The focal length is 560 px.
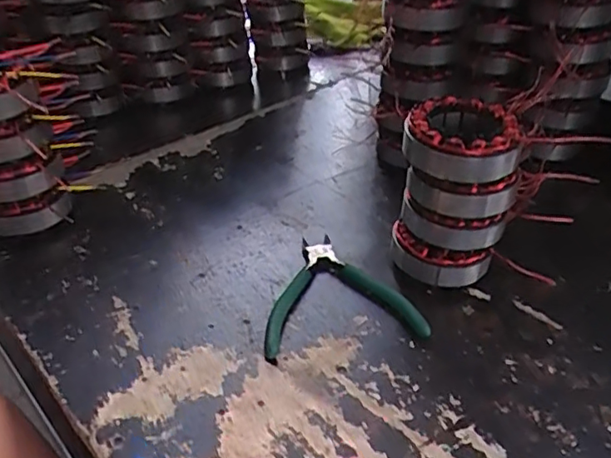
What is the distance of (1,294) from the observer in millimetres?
495

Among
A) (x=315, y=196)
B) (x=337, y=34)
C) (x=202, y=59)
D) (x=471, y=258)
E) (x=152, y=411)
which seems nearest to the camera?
(x=152, y=411)

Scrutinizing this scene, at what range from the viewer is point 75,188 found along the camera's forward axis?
0.563 meters

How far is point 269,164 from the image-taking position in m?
0.666

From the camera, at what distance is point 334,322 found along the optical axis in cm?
46.4

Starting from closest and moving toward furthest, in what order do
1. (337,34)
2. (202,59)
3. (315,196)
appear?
(315,196) < (202,59) < (337,34)

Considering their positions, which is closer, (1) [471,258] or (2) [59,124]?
(1) [471,258]

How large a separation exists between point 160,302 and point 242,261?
0.281 ft

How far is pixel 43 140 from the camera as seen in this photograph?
0.530m

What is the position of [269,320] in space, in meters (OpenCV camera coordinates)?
(-0.030, 0.074, 0.458)

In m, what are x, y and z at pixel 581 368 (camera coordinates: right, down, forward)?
(0.209, 0.106, 0.425)

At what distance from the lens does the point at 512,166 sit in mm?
413

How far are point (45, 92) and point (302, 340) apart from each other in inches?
13.68

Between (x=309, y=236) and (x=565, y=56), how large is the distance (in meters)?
0.333

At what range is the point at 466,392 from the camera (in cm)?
40.9

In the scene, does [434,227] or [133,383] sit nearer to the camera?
[133,383]

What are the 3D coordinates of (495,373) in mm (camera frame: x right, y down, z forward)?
(143, 108, 422)

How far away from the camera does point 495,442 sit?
37.5 centimetres

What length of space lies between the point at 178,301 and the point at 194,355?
0.058 m

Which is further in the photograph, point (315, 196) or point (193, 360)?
point (315, 196)

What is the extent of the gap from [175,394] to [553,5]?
520mm

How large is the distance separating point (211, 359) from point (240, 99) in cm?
50.9

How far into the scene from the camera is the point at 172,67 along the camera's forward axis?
761 millimetres
